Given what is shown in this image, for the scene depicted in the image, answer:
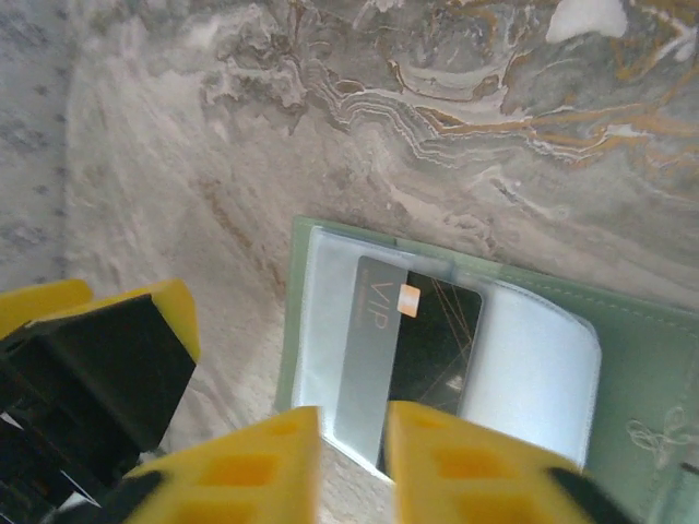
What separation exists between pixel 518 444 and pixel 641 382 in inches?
2.84

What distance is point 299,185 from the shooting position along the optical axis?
0.212 m

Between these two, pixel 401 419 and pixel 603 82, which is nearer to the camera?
pixel 401 419

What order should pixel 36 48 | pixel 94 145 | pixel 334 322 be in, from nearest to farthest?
pixel 334 322 → pixel 94 145 → pixel 36 48

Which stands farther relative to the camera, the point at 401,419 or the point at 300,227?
the point at 300,227

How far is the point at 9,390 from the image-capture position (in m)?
0.135

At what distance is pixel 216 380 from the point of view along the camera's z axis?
0.278 m

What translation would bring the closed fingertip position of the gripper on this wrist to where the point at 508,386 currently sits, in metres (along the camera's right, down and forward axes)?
(0.052, 0.006, 0.049)

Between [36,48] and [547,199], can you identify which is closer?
[547,199]

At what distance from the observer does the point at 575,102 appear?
0.415 feet

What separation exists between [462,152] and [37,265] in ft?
1.863

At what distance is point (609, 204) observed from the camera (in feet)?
0.399

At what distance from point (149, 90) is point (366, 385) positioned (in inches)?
11.07

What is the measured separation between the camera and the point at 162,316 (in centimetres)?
16.4

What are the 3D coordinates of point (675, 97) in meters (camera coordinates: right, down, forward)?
(0.085, -0.043, 0.110)

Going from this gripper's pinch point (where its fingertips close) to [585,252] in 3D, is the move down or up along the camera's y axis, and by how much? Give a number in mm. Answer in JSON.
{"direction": "up", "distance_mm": 38}

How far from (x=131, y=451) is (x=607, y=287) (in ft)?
0.559

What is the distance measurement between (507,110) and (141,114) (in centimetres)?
29.9

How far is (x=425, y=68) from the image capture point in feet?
0.525

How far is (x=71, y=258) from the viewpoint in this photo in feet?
1.591

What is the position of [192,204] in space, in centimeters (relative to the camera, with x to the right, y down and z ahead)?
(-10.7, -3.9, 28.7)

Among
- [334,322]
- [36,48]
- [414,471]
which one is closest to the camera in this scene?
[414,471]

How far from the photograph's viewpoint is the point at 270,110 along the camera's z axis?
22.5cm

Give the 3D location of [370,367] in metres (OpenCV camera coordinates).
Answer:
(0.009, 0.045, 0.185)

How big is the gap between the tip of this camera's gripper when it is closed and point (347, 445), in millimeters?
113

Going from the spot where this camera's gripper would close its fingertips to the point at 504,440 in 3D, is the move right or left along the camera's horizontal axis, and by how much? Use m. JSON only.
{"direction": "right", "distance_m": 0.025}

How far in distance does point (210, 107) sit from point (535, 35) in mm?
198
